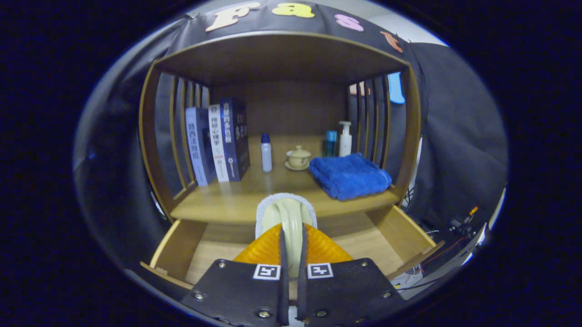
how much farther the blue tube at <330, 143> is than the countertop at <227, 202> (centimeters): 19.8
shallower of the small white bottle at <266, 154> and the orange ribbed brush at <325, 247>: orange ribbed brush
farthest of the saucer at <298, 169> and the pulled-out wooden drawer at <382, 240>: saucer
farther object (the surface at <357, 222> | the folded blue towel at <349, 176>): surface at <357, 222>
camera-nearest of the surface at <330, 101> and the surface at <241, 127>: surface at <241, 127>
